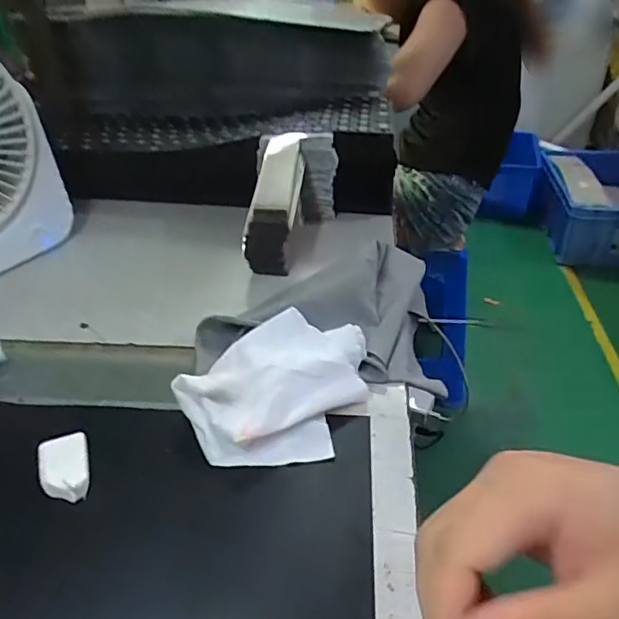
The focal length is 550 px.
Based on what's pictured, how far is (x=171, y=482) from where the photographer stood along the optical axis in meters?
0.308

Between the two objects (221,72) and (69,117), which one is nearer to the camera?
(69,117)

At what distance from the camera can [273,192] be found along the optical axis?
1.463ft

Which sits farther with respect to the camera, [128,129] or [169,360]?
[128,129]

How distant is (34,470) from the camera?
1.011 ft

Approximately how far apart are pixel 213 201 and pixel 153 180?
0.215 ft

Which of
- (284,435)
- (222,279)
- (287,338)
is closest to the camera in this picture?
(284,435)

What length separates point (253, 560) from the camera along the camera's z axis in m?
0.279

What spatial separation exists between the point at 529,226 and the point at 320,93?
232.2cm

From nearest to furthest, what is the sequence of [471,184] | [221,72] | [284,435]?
1. [284,435]
2. [221,72]
3. [471,184]

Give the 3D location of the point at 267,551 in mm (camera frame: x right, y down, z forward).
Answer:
(-21, 123, 281)

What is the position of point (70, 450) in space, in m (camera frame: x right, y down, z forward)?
(-0.135, 0.080, 0.313)

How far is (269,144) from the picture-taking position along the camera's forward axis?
1.696ft

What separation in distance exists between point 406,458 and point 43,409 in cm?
22.9

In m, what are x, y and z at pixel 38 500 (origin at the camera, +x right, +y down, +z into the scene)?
(-0.146, 0.103, 0.297)

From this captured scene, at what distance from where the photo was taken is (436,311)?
1429mm

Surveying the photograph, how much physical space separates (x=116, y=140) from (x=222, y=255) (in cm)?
19.2

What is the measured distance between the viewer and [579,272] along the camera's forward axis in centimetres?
238.4

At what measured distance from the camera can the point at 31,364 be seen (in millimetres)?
392

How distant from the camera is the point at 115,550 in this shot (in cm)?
28.1

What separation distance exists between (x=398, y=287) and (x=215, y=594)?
27.2 centimetres

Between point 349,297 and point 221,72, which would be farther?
point 221,72

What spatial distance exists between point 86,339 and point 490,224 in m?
2.358
